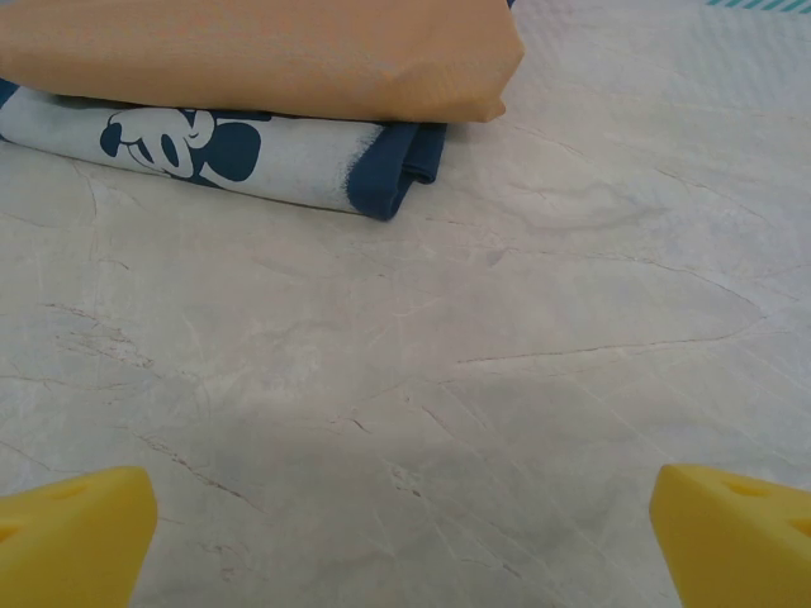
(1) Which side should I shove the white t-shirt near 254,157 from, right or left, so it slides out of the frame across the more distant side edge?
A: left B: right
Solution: A
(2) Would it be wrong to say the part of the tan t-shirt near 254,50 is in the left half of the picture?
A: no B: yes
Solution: A
